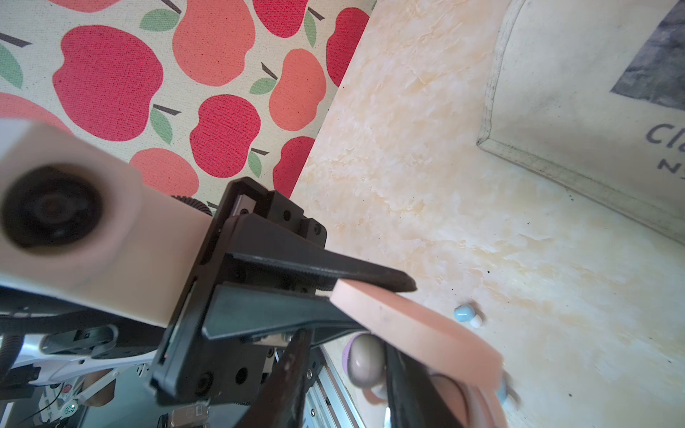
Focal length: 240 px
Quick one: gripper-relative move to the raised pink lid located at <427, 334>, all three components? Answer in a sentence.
The displacement from the fingertips to the raised pink lid located at <427, 334> in the end-effector frame is 22 millimeters to the right, 31 millimeters up and 20 millimeters back.
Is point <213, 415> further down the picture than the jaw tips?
Yes.
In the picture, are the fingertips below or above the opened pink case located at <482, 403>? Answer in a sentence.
In the picture, the fingertips are above the opened pink case located at <482, 403>.
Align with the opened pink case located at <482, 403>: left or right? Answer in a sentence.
Horizontally, the opened pink case located at <482, 403> is offset from the gripper to the right.
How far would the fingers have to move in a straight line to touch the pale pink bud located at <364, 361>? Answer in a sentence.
Distance from the claw tips to the pale pink bud located at <364, 361> is estimated at 12 millimeters.
